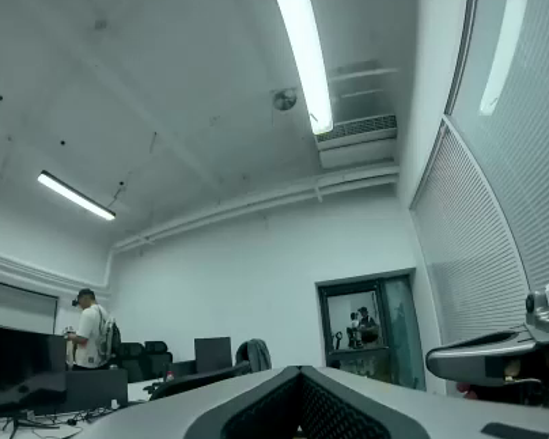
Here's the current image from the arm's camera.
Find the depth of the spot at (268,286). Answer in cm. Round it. 253 cm
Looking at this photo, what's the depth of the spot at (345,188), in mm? 2393 mm
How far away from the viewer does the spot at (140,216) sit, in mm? 3651 mm
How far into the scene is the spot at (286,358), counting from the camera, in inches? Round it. 80 in
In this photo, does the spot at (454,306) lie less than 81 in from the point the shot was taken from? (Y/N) Y
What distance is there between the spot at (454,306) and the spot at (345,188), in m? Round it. 1.71 m
